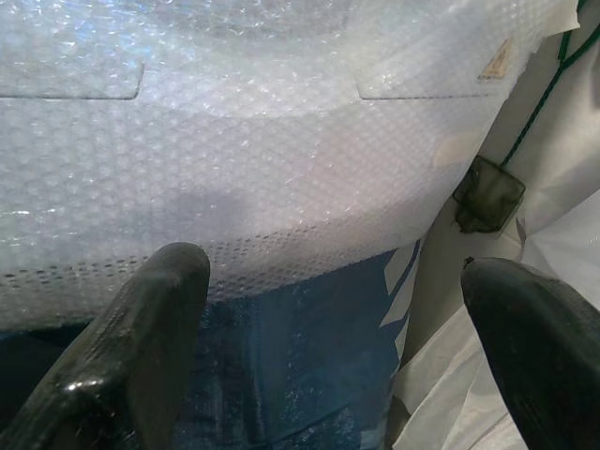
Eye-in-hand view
Give me the difference in range between the surface at (235,265) and the surface at (201,208), the first being farther. Round it. Don't use digits. -> five centimetres
Give me the difference in range between the surface at (292,302) and the surface at (153,290), the first being farther. Round it. Don't use digits. -> thirty centimetres
Give me the difference in range between the surface at (277,204) and the surface at (23,273), the first being farther. Round it. Don't use digits. -> six centimetres
